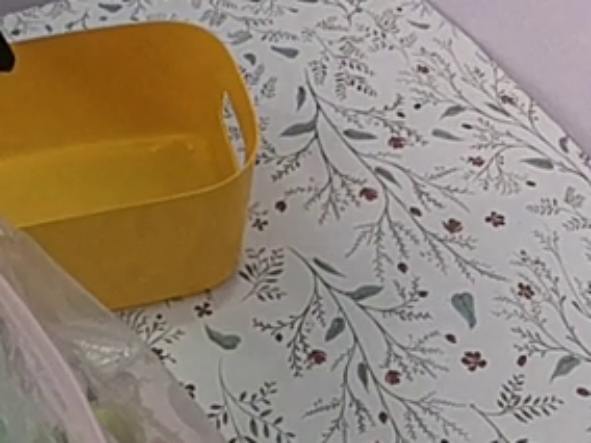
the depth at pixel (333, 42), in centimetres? 74.5
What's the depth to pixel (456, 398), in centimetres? 45.7
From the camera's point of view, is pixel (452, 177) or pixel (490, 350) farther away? pixel (452, 177)
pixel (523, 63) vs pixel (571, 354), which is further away pixel (523, 63)
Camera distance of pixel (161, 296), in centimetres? 48.3
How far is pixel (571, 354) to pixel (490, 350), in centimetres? 6.4
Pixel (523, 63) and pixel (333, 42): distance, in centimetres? 20.2
